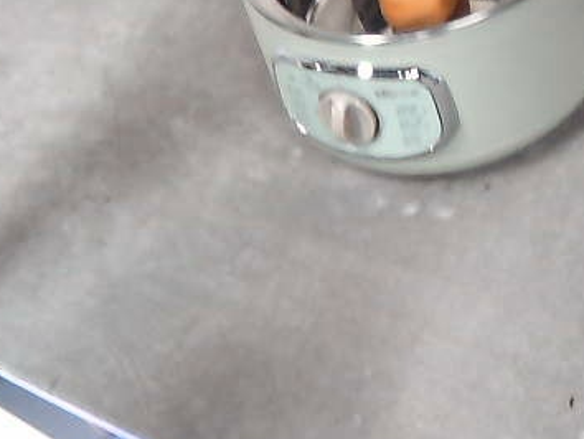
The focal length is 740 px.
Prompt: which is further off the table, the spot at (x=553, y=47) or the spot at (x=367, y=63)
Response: the spot at (x=367, y=63)

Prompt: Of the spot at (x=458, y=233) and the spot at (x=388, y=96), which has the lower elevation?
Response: the spot at (x=458, y=233)

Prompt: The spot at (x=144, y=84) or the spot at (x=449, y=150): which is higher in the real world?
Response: the spot at (x=449, y=150)

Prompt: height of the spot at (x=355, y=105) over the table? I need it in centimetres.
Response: 10 cm

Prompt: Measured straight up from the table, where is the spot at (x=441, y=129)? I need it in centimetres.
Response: 7 cm

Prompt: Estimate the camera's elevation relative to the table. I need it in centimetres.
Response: 41 cm

